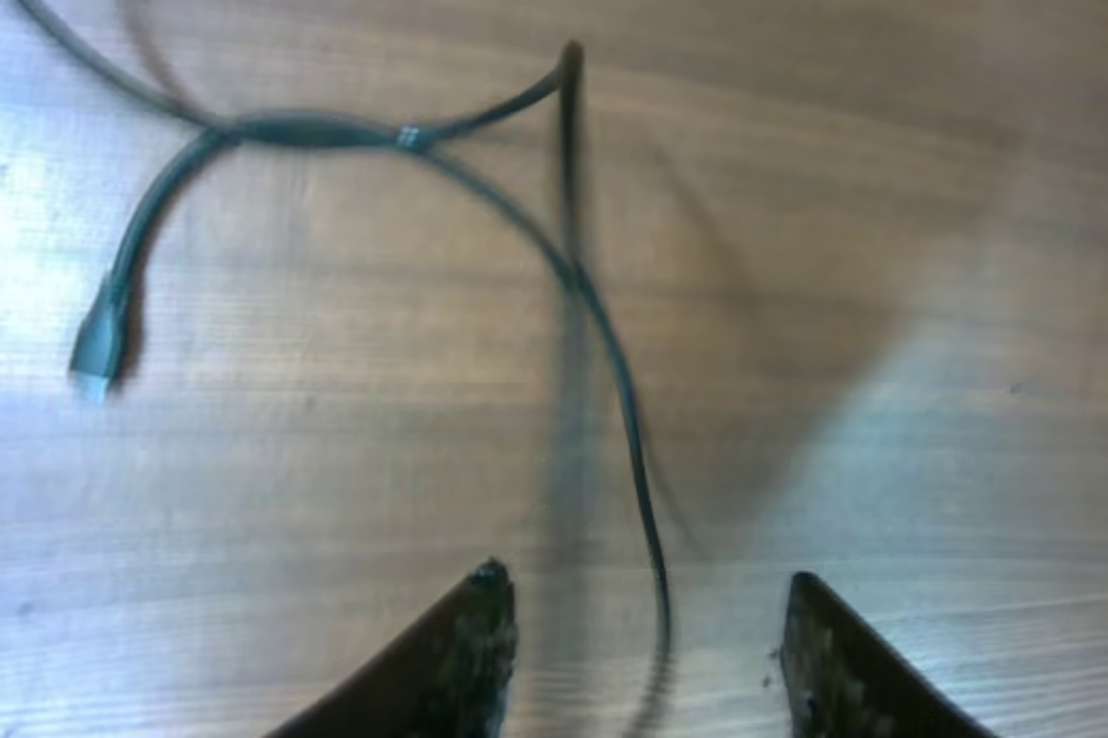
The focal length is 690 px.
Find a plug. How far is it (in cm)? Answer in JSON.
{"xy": [98, 347], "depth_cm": 25.3}
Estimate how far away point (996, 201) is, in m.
0.39
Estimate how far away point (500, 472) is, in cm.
30.8
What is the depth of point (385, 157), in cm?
27.9
